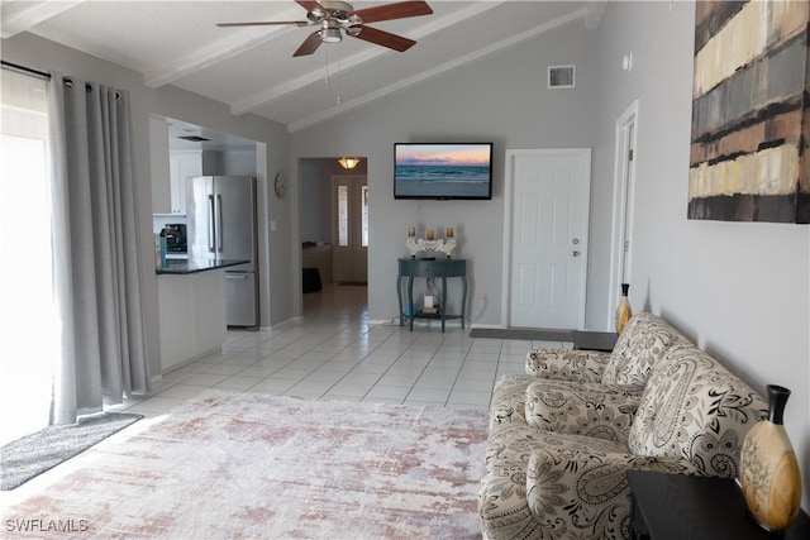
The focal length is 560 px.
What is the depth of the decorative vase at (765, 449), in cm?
127.0
